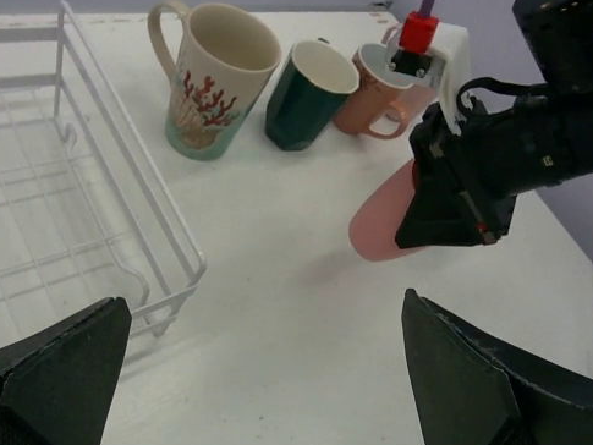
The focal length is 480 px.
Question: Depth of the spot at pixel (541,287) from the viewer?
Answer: ~26.0 in

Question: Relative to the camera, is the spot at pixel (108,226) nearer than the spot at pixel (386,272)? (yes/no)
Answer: yes

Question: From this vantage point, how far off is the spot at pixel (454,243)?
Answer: ~15.1 in

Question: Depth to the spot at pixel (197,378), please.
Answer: ~15.6 in

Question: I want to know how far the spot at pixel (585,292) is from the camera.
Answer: ~27.6 in

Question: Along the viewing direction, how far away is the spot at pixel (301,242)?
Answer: ~20.7 in

